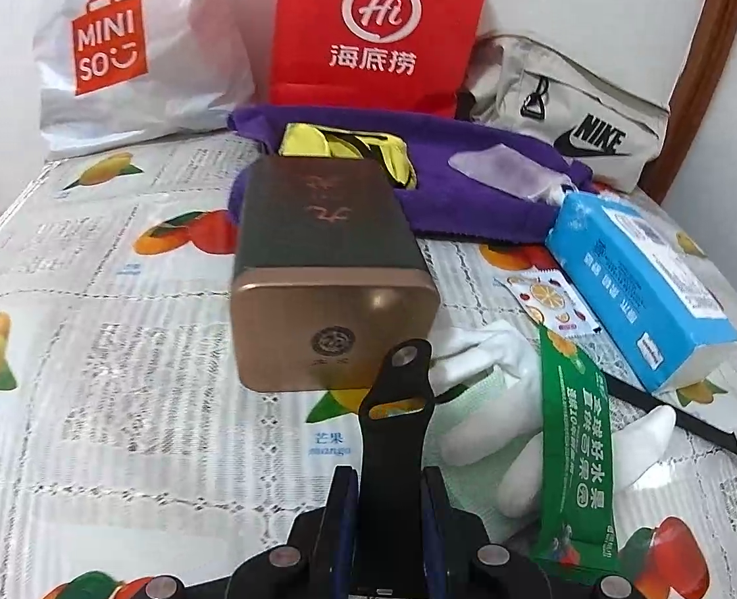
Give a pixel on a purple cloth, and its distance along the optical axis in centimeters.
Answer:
(458, 183), 37.5 centimeters

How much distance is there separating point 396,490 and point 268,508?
6.0cm

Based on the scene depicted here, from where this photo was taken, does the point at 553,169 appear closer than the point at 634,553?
No

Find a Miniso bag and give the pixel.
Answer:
[129,38]

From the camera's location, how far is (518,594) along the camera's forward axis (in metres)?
0.053

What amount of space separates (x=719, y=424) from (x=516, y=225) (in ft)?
0.725

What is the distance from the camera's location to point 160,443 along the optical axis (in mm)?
145

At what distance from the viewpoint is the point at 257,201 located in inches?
7.13

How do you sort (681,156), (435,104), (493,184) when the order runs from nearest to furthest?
(493,184) < (435,104) < (681,156)

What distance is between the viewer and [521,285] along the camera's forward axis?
10.47 inches

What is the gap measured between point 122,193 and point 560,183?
41.1 cm

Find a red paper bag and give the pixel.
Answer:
(380, 18)

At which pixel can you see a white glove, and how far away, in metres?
(491,420), 0.159 metres

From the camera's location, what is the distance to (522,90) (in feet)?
1.514

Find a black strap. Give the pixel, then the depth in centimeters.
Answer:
(396, 410), 12.2 centimeters

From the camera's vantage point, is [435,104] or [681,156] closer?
[435,104]

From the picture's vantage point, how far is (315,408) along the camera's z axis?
6.82 inches

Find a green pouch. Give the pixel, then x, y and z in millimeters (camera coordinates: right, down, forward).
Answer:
(577, 446), at (91, 61, 150)

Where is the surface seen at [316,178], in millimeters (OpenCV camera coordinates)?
(-27, -63, 203)

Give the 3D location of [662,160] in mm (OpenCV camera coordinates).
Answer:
(587, -321, 637)

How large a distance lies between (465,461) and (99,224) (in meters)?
0.301

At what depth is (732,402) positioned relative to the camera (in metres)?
0.226

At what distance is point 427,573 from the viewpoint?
0.076m
